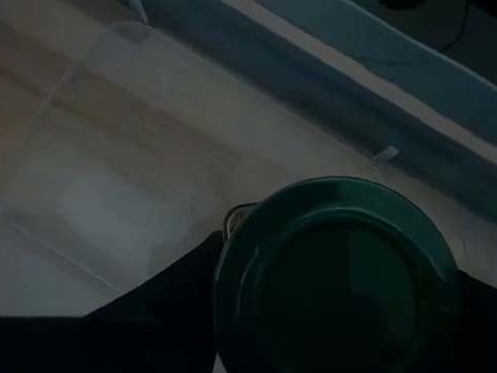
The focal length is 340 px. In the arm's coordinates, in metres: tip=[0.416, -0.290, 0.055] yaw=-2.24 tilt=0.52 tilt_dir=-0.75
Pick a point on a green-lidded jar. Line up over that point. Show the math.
Green-lidded jar: pixel (337, 286)
Where the gripper would land: (307, 246)
Offset right in the picture: about -0.001 m
Offset up in the picture: about -0.007 m
Picture right, in the arm's axes = (cos(yaw), sin(yaw)) = (cos(-2.24), sin(-2.24)) = (-0.620, -0.784)
Picture up, in the arm's axes = (-sin(yaw), cos(yaw)) = (0.784, -0.620)
Move = offset right * picture right + offset up * picture up = -0.001 * (-0.620, -0.784) + (-0.007) * (0.784, -0.620) = (-0.005, 0.005) m
Goal = tip + move = (0.416, -0.290) + (-0.005, 0.005) = (0.411, -0.285) m
Distance to move = sqrt((-0.005)^2 + 0.005^2) = 0.007 m
Lined up before moving (within 0.02 m)? 0.007 < 0.02, so yes
